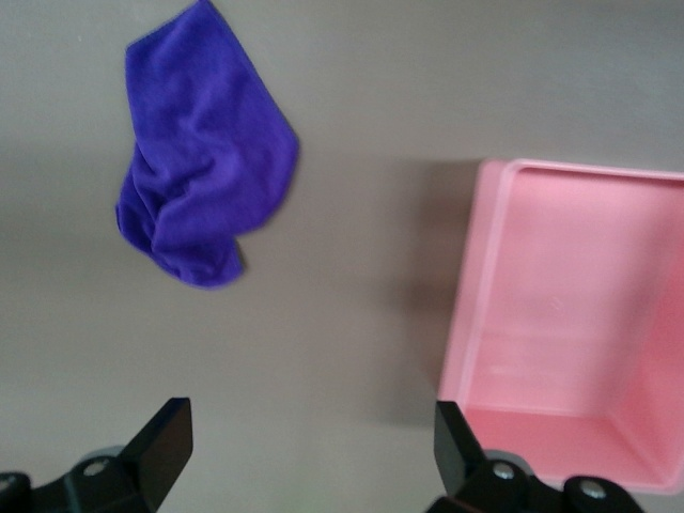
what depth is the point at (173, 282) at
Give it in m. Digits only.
0.475
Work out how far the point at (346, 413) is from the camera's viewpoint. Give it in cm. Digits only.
52.8
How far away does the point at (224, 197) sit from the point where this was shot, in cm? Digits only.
42.1
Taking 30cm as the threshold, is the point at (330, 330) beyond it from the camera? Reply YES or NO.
YES
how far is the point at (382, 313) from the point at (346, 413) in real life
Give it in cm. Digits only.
14.9
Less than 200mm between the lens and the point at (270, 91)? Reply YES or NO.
NO
